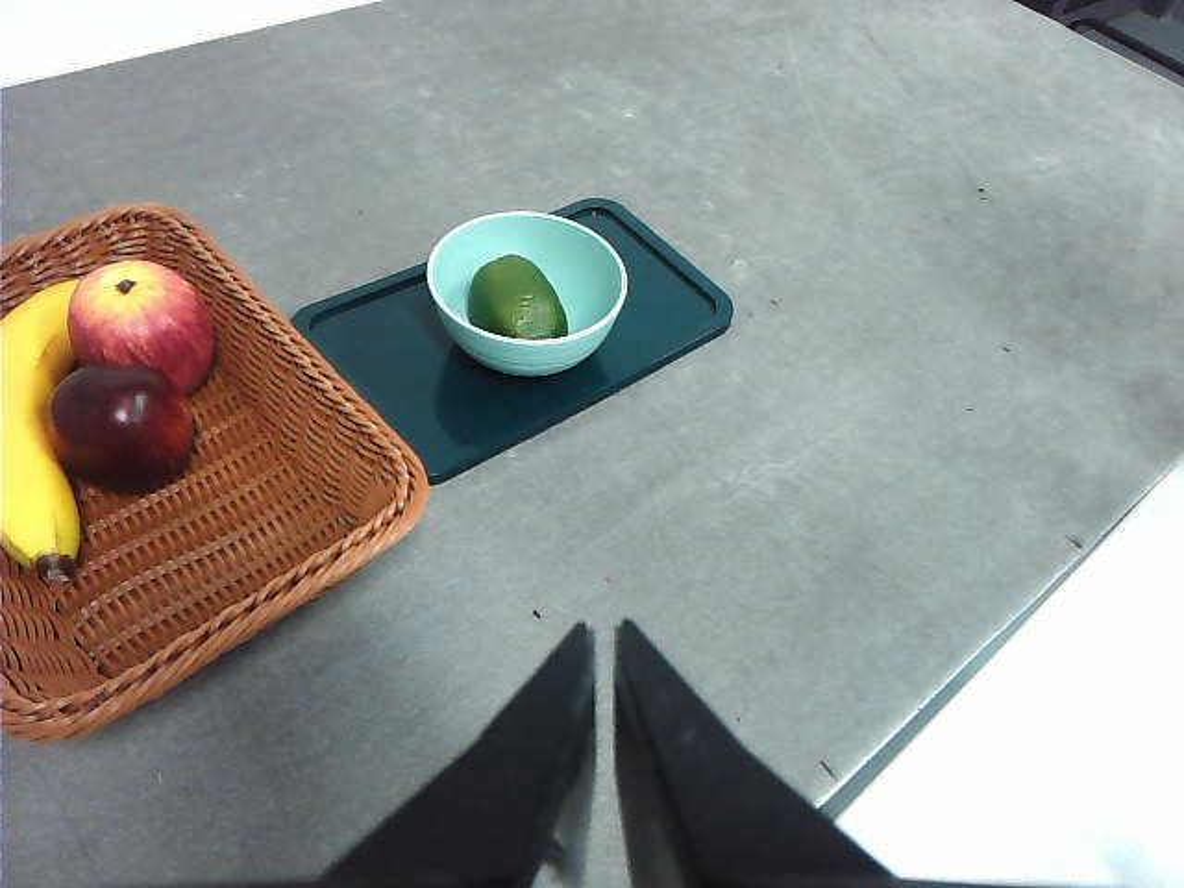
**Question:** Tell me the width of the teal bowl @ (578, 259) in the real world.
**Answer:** 0.119m

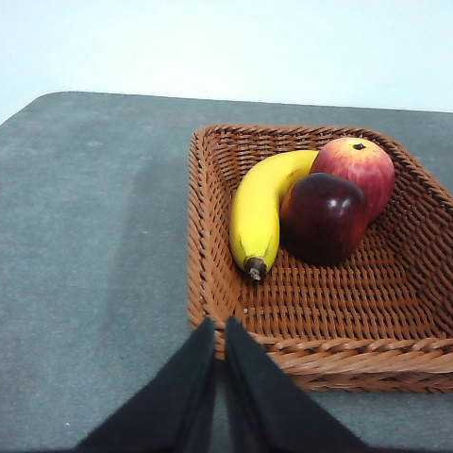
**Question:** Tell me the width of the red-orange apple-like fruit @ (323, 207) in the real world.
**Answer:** 0.061m

